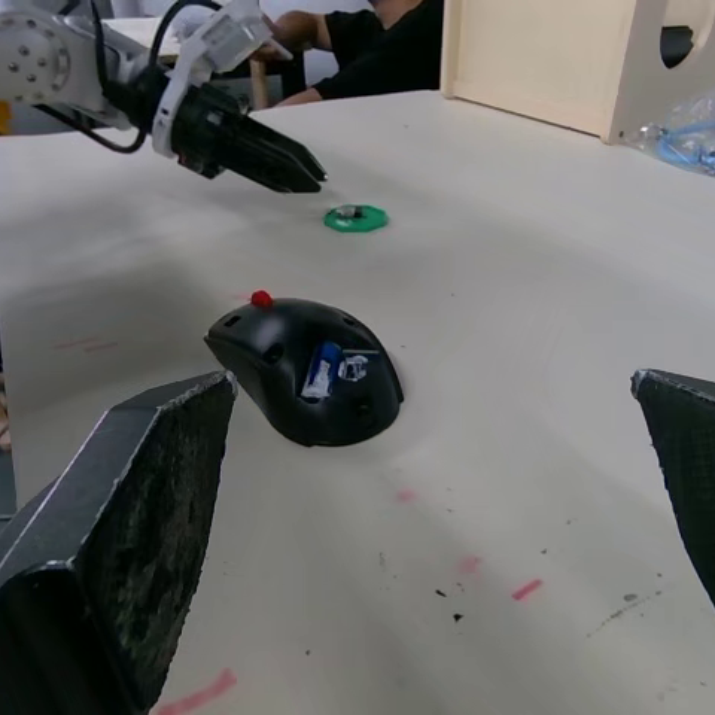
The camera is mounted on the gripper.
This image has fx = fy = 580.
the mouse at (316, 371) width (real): 6.0 cm
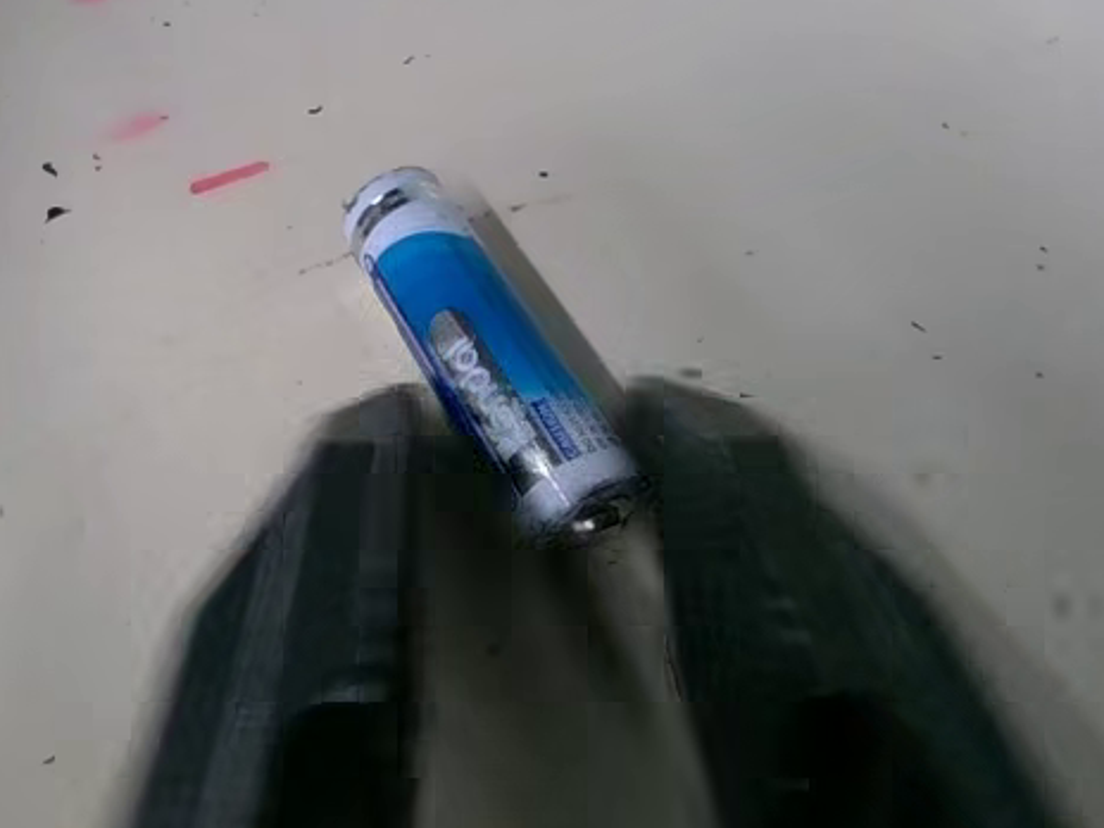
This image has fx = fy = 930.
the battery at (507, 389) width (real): 1.2 cm
